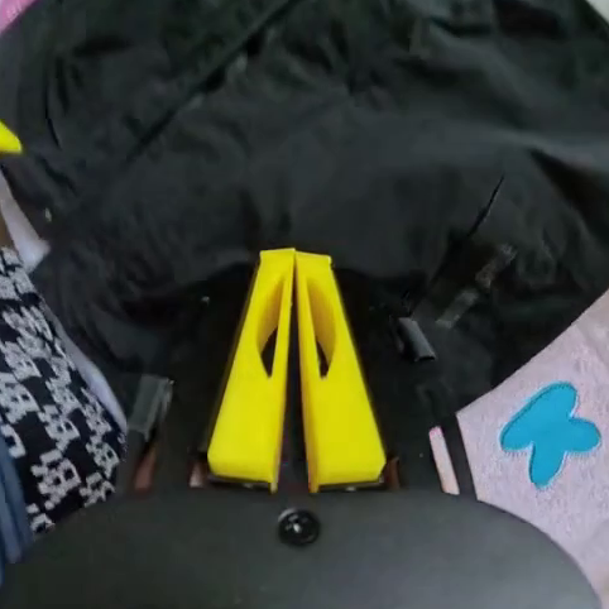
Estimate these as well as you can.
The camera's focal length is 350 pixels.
**Question:** Give the depth of the spot at pixel (581, 91) relative to the camera. A rough figure will do.
**Answer:** 22 cm

**Question:** Tell me how far it is between the spot at pixel (581, 91) and the spot at pixel (325, 164). A rough figure will do.
**Answer:** 25 cm

**Question:** So how far away from us is the spot at pixel (575, 412) in this picture? A rough figure will do.
**Answer:** 29 cm

**Question:** Where along the depth axis is the spot at pixel (325, 164), counting from the camera? A rough figure will do.
**Answer:** 27 cm

**Question:** The spot at pixel (355, 95) is how far from the camera? A rough figure will do.
**Answer:** 29 cm

**Question:** What is the depth separation between the spot at pixel (255, 212) and the spot at pixel (118, 320), the farther of the two? A rough figure will do.
**Answer:** 6 cm

**Question:** The spot at pixel (205, 24) and the spot at pixel (118, 320): distance? A rough figure will do.
**Answer:** 34 cm

